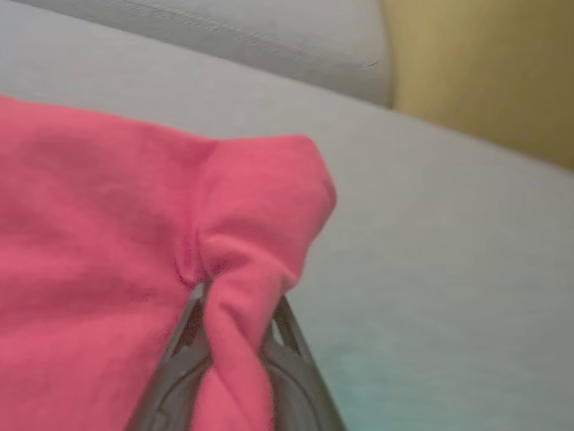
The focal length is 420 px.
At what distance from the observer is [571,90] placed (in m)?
0.405

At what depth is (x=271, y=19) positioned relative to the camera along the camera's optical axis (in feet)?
1.473

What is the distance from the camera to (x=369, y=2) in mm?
548

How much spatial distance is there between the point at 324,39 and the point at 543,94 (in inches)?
8.27

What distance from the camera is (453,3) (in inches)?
18.06

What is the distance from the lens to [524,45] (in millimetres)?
395

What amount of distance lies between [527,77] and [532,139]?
0.063 m

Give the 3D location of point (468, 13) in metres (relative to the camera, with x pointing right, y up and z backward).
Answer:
(0.167, 0.187, -0.430)

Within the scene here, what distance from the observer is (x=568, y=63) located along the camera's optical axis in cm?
39.2

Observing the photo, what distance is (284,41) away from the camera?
44.9cm

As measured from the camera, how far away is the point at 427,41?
0.498 m

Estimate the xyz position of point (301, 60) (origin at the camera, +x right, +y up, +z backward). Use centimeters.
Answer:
(1.3, 16.0, -45.6)

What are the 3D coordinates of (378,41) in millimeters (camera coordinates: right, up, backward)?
(97, 188, -490)

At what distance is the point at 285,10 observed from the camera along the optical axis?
1.498ft
